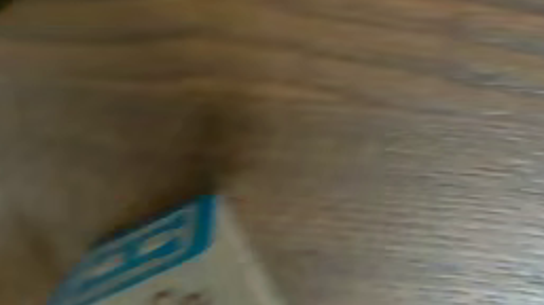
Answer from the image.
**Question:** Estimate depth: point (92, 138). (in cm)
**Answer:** approximately 12.5 centimetres

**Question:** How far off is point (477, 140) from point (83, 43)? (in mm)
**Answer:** approximately 73 millimetres

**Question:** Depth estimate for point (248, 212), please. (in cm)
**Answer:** approximately 12.9 centimetres

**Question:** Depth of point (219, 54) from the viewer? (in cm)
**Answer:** approximately 12.2 centimetres

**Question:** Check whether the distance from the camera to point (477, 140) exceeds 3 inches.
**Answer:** yep

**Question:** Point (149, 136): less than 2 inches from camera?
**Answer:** nope

